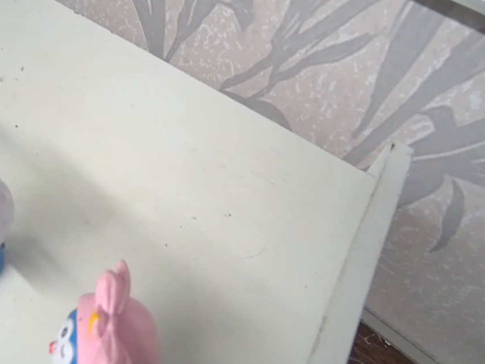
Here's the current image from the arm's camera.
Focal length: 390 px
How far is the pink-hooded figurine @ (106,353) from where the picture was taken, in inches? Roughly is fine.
3 inches.
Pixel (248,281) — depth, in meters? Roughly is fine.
0.16 meters.
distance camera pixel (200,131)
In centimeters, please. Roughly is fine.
21 centimeters.
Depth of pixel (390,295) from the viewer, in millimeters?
588 millimeters.
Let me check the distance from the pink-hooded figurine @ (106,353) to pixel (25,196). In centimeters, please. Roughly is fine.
10 centimeters.
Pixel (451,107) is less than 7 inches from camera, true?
No.
